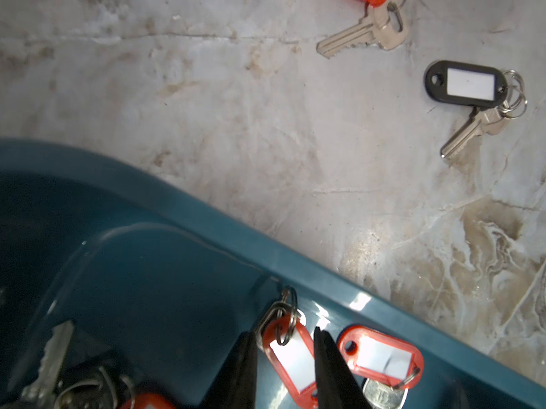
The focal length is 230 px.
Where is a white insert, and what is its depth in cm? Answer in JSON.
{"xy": [469, 84], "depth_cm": 12.7}
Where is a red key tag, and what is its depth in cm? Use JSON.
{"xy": [383, 358], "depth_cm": 11.4}
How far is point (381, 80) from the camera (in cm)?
12.1
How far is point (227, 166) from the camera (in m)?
0.106
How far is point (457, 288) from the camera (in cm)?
13.3
